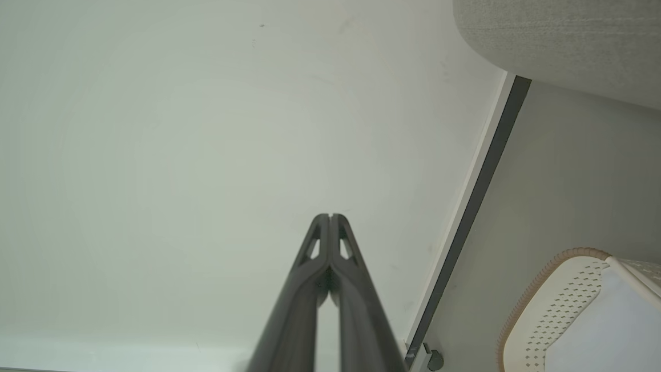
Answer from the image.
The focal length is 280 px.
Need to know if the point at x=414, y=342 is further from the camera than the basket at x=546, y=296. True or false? True.
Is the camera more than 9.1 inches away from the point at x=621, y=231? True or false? True.
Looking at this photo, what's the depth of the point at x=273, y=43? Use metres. Roughly 0.564 metres.
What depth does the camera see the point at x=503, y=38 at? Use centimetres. Roughly 27.3 centimetres.
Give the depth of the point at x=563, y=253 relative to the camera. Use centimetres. Roughly 35.5 centimetres.
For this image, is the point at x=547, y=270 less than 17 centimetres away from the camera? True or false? False.
